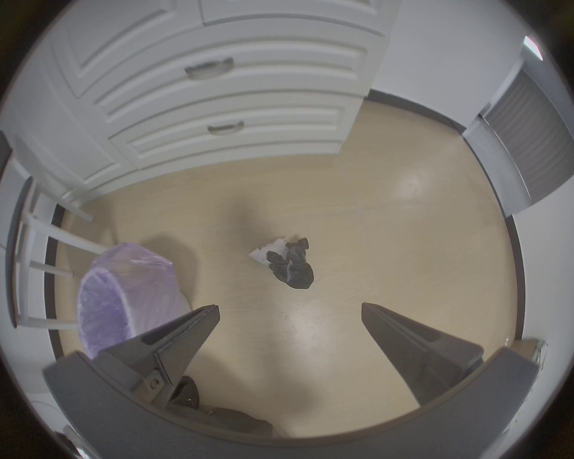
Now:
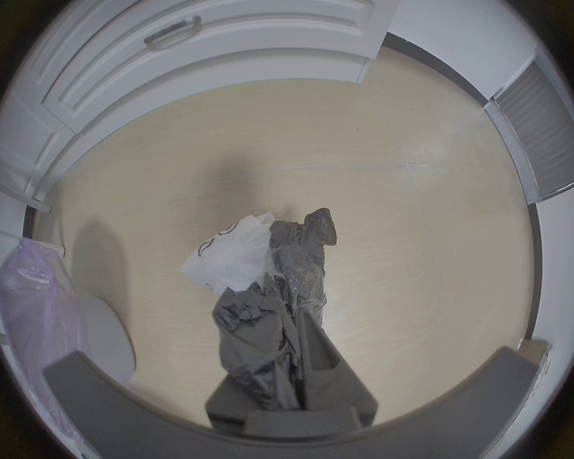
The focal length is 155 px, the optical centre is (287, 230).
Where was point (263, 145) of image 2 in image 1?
[279, 203]
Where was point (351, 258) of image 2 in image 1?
[322, 260]
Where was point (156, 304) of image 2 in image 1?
[220, 285]
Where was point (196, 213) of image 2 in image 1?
[246, 237]
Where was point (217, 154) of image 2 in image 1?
[255, 207]
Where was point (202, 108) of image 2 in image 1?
[241, 173]
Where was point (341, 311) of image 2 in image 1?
[317, 286]
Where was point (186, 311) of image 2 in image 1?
[239, 287]
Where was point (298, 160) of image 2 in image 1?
[297, 212]
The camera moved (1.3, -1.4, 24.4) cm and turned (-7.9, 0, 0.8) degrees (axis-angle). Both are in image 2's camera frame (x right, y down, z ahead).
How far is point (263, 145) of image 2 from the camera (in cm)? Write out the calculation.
In image 1: (279, 203)
Lens distortion: too large to triangulate
Depth by eye ≈ 23.3 cm
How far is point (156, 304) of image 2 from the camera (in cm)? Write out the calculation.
In image 1: (220, 285)
Lens distortion: too large to triangulate
Depth by eye ≈ 18.1 cm
